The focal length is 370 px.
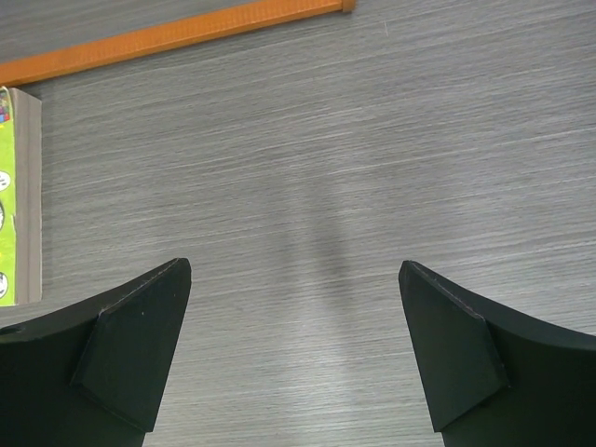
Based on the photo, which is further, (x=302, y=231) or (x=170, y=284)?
(x=302, y=231)

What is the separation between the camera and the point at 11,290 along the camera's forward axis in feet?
1.023

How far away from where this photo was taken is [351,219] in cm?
30.4

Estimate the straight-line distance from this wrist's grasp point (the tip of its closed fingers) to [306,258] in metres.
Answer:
0.157

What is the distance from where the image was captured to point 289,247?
30.9cm

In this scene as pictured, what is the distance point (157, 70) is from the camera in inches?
13.37

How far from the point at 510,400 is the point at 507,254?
245mm

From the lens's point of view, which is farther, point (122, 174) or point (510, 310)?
point (122, 174)

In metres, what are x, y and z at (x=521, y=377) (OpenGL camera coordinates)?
(0.042, -0.029, -0.069)

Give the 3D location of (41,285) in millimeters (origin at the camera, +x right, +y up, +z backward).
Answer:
(-240, -58, -336)

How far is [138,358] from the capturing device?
10.2 centimetres

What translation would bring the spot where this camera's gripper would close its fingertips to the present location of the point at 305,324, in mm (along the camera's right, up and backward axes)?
(8, -66, -152)

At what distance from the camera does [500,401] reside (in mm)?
75

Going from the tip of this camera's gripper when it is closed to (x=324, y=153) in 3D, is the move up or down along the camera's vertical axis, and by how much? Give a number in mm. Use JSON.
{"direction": "up", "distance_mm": 78}

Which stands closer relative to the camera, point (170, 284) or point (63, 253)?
point (170, 284)

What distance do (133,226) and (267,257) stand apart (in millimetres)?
128

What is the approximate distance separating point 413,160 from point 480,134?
0.189ft

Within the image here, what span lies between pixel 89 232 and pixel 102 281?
0.048 m

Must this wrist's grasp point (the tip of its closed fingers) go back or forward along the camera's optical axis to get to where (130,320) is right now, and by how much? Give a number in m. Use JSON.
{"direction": "back", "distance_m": 0.052}

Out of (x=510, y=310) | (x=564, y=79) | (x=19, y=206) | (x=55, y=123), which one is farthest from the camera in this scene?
(x=55, y=123)

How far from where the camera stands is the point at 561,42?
0.294 m

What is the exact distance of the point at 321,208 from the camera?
1.010 ft

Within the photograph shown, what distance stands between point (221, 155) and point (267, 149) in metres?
0.042

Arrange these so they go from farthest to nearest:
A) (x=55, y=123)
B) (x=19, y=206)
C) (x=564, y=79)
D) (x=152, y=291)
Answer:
1. (x=55, y=123)
2. (x=19, y=206)
3. (x=564, y=79)
4. (x=152, y=291)

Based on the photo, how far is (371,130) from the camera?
30.8 cm

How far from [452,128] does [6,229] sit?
15.51 inches

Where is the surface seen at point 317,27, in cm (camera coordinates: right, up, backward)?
(1.6, 17.4, -32.2)
